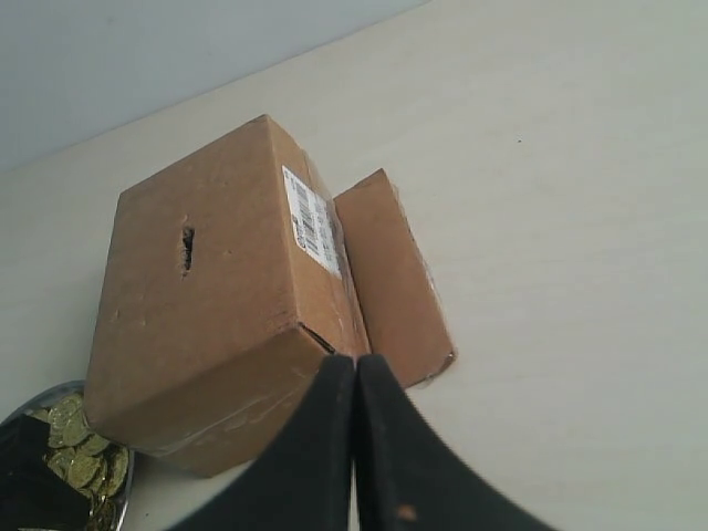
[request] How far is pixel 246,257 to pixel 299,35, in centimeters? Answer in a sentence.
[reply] The Euclidean distance from pixel 246,257 to pixel 299,35 measures 40.9 centimeters.
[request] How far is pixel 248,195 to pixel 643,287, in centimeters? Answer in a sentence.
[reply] The Euclidean distance from pixel 248,195 to pixel 643,287 measures 23.4 centimeters.
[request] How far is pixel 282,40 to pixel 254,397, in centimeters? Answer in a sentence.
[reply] The Euclidean distance from pixel 282,40 to pixel 254,397 measures 46.9 centimeters.
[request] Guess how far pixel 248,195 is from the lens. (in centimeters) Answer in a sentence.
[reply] The depth of pixel 248,195 is 33.9 centimeters.
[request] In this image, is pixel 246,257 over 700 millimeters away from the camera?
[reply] No.
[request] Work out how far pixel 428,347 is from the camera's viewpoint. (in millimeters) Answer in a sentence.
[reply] The depth of pixel 428,347 is 332 millimeters.
